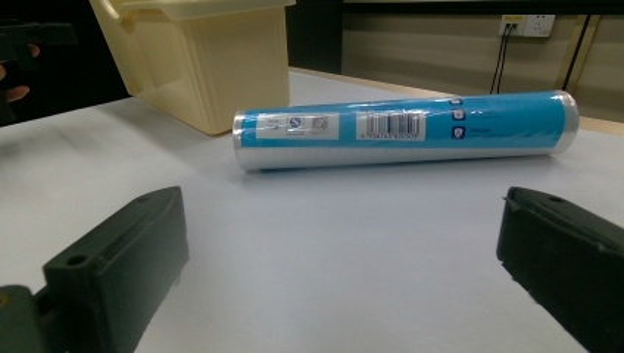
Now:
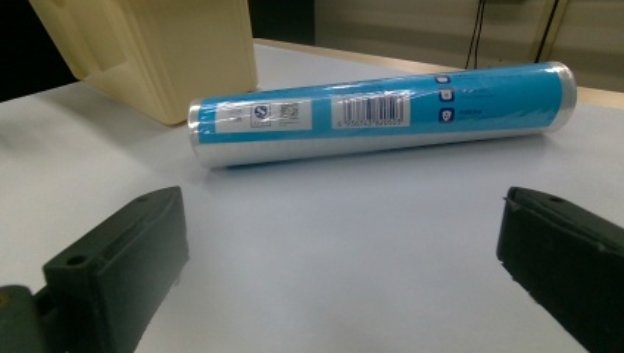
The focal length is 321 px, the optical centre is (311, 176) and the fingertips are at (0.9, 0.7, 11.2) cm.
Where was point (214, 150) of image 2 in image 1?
[253, 154]
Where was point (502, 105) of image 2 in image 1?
[509, 125]
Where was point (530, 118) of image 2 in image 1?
[535, 139]
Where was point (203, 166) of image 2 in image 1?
[242, 168]
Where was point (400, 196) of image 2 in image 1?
[414, 200]
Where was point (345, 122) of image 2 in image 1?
[367, 134]
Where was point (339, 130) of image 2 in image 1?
[362, 141]
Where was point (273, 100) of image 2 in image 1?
[306, 113]
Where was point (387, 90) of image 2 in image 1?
[406, 109]
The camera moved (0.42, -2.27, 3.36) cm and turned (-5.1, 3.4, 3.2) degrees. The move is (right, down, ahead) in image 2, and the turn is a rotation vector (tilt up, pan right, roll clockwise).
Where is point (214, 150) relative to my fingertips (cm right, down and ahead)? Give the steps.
Same point in image 1: (253, 154)
Lens distortion: small
With the camera's turn undone = (253, 154) rotated by (5.1, -3.4, -3.2) degrees = (230, 128)
Disparity in y = 128 − 150 = -22 px
Pixels from centre = 128 − 176 = -48 px
Depth = (focal length × move down − pixels from centre × move ahead) / disparity = (321 × (-2.27) − (-48) × 3.36) / (-22) = (-728.67 − (-161.28)) / (-22) = -567.39 / (-22) = 25.8 cm
Right of the camera = (x − centre x) × depth / focal length = (214 − 311) × 25.8 / 321 = -7.8 cm
Down from the camera = (y − centre y) × depth / focal length = (150 − 176) × 25.8 / 321 = -2.1 cm
From the fingertips = (right, down, depth) − fingertips = (-7.8, -2.1, 25.8) − (0.9, 0.7, 11.2) = (-8.7, -2.8, 14.6) cm
Between the fingers? no
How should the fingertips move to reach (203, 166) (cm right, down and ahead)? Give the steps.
Same point in image 1: (242, 168)
Lens distortion: small
With the camera's turn undone = (242, 168) rotated by (5.1, -3.4, -3.2) degrees = (220, 143)
Disparity in y = 143 − 166 = -23 px
Pixels from centre = 143 − 176 = -33 px
Depth = (focal length × move down − pixels from centre × move ahead) / disparity = (321 × (-2.27) − (-33) × 3.36) / (-23) = (-728.67 − (-110.88)) / (-23) = -617.79 / (-23) = 26.9 cm
Right of the camera = (x − centre x) × depth / focal length = (203 − 311) × 26.9 / 321 = -9.1 cm
Down from the camera = (y − centre y) × depth / focal length = (166 − 176) × 26.9 / 321 = -0.8 cm
From the fingertips = (right, down, depth) − fingertips = (-9.1, -0.8, 26.9) − (0.9, 0.7, 11.2) = (-10.0, -1.5, 15.7) cm
Between the fingers? no
